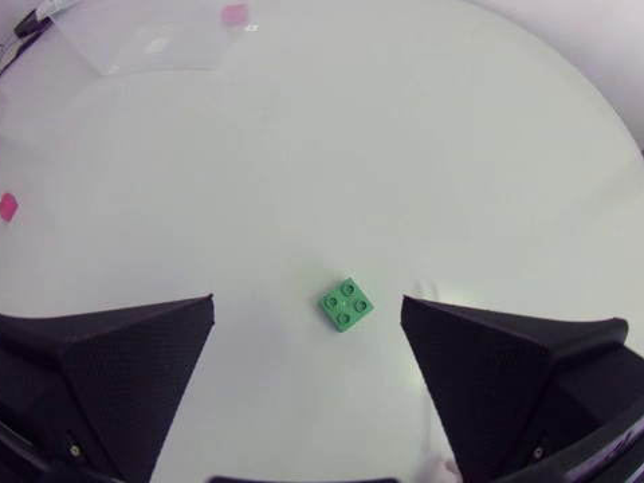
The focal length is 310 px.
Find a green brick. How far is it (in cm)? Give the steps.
Location: (345, 303)
Edges: (329, 317), (361, 293)
Size in the image = √((361 − 329)² + (317 − 293)²) = 40 px
Actual size ≈ 3.1 cm
Distance = focal length × actual size / size in the image = 310 × 3.1 / 40 = 24.0 cm
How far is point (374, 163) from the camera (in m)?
0.290
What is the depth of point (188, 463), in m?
0.196
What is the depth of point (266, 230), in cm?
27.0
